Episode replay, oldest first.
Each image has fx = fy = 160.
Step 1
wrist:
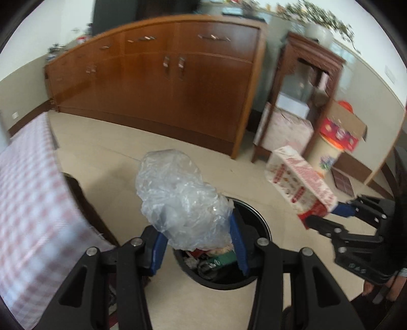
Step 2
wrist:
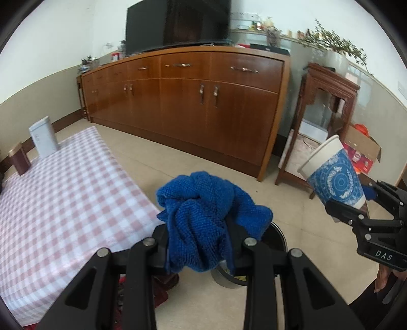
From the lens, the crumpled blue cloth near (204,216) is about 0.093 m away.
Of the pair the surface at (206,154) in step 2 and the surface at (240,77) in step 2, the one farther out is the surface at (206,154) in step 2.
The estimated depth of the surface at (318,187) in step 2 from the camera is 0.138 m.
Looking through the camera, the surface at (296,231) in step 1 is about 0.594 m away.
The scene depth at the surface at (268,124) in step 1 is 0.741 m.
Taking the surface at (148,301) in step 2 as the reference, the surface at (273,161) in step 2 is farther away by 1.102 m.
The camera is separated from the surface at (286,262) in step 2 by 0.064 m.
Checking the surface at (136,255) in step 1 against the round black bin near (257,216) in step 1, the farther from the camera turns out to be the round black bin near (257,216) in step 1.
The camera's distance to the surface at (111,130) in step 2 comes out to 1.534 m.
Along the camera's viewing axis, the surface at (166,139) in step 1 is 0.993 m out.
